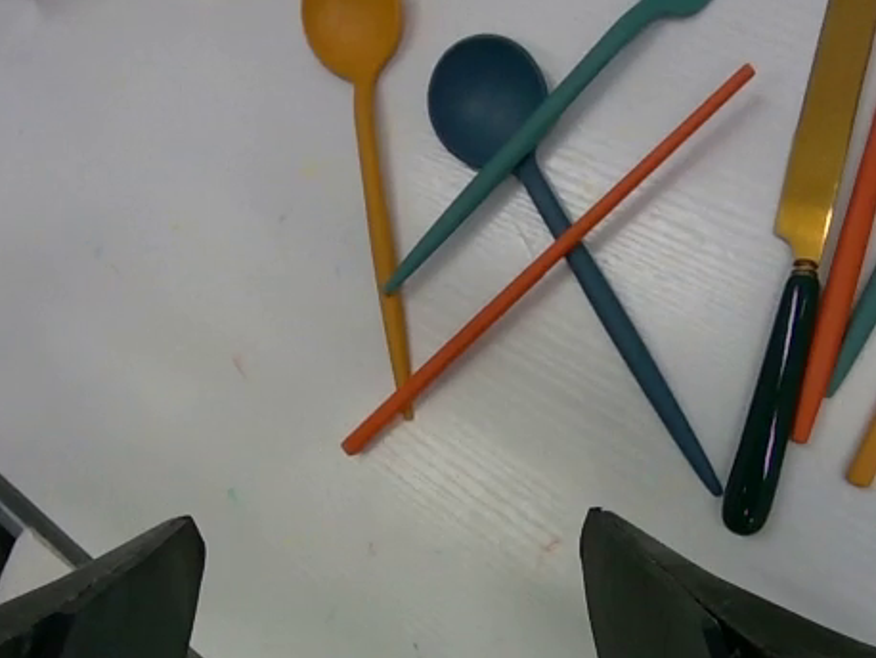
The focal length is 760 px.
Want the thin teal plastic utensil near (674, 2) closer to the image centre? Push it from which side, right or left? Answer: right
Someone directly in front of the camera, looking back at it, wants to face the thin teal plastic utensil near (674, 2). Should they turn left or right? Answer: left
